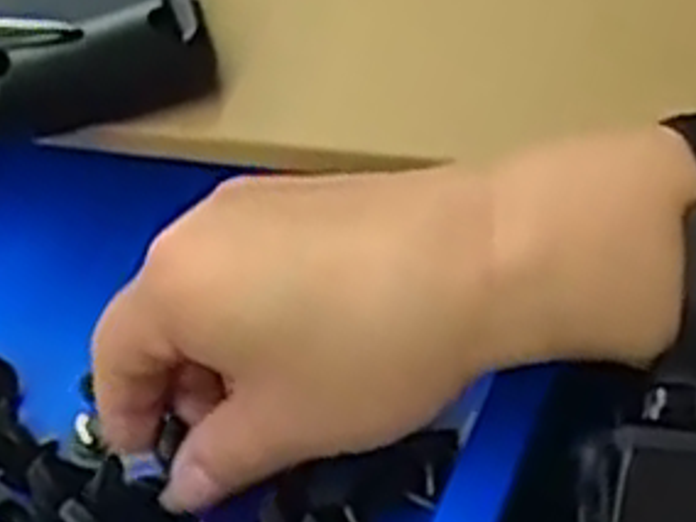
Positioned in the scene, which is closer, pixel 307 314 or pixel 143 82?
pixel 307 314

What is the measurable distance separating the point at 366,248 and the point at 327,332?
0.020 metres

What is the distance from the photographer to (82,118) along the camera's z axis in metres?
0.400

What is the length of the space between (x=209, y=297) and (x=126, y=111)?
0.343 feet

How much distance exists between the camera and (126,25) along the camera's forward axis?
15.33 inches

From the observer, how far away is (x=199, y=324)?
319 millimetres

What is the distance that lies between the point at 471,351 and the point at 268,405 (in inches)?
1.96

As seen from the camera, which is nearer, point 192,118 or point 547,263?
point 547,263

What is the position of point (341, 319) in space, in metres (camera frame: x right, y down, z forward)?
(-0.001, 0.012, 0.304)

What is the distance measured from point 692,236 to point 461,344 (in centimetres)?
5.4

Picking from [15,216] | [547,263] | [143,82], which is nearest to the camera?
[547,263]

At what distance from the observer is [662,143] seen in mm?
311

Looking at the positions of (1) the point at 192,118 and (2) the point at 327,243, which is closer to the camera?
(2) the point at 327,243

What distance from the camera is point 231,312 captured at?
31.3 centimetres

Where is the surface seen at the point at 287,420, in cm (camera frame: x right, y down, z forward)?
(-1.3, 3.6, 32.1)

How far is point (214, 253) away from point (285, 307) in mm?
22

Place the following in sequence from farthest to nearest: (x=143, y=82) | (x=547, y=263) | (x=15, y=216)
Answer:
(x=15, y=216) > (x=143, y=82) > (x=547, y=263)

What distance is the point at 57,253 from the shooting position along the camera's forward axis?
44.5 centimetres

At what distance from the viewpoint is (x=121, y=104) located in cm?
40.0

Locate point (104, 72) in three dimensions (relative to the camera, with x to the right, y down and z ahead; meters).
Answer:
(-0.068, -0.053, 0.394)

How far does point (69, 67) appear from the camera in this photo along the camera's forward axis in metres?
0.391

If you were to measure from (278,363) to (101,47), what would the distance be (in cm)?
12.4

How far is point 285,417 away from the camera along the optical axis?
1.053ft
